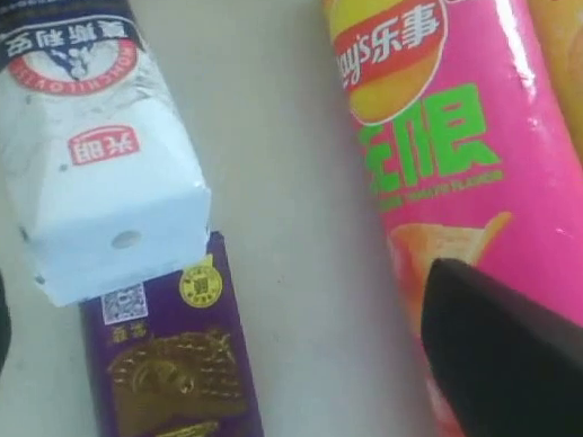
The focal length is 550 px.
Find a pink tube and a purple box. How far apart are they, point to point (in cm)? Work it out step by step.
Pink tube: at (436, 139), depth: about 17.2 cm
Purple box: at (177, 386), depth: about 16.3 cm
Gap across the image: about 10.8 cm
Depth gap = 17.2 - 16.3 = 0.9 cm
Straight-line distance = sqrt(gap across the image^2 + depth gap^2) = sqrt(10.8^2 + 0.9^2) = 10.8 cm
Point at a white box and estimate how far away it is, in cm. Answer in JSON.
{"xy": [93, 139], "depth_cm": 13.6}
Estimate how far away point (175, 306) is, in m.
0.168
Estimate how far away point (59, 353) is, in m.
0.195
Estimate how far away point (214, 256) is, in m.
0.175
